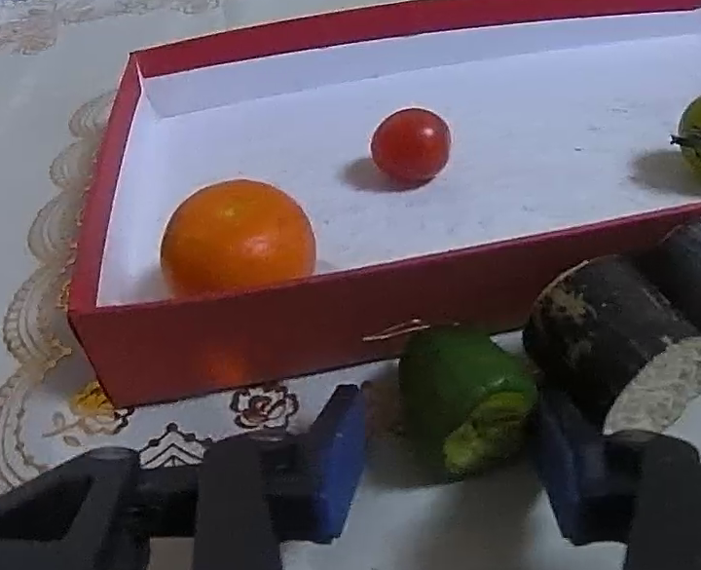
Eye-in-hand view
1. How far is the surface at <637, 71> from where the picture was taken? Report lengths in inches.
12.2 in
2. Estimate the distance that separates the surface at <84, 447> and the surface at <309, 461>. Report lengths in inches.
3.6 in
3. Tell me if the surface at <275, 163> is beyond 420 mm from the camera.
no
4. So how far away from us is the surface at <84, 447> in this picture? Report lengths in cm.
17.5 cm
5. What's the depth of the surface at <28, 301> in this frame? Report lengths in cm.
22.8 cm
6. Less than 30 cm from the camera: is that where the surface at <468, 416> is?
yes
